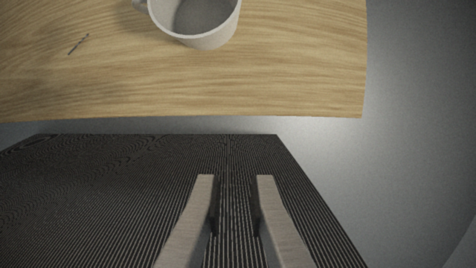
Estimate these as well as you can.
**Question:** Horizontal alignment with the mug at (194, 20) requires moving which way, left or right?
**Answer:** Left.

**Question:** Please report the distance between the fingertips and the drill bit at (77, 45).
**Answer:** 346 mm.

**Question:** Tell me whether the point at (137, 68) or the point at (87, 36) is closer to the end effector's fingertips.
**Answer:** The point at (137, 68).

